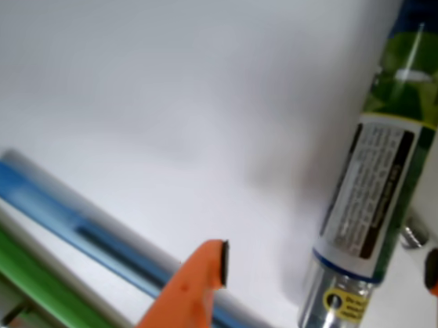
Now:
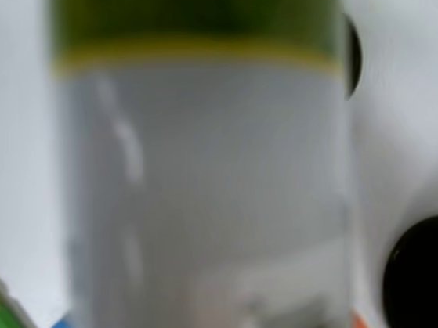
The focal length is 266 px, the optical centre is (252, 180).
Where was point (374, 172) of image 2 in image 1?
out of view
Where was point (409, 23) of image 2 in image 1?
out of view
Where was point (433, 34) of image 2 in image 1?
out of view
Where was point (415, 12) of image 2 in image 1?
out of view
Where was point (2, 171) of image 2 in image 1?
out of view
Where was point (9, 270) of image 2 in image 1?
out of view
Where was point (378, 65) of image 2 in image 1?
out of view
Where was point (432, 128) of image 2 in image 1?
out of view
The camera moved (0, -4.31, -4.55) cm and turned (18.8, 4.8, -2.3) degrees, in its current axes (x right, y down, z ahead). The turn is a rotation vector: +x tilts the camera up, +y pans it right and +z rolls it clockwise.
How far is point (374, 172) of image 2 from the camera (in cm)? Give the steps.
Match in image 1: out of view, so can't triangulate
Depth by eye ≈ 14.6 cm
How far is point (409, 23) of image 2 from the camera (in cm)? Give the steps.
Match in image 1: out of view, so can't triangulate
Depth by eye ≈ 15.0 cm
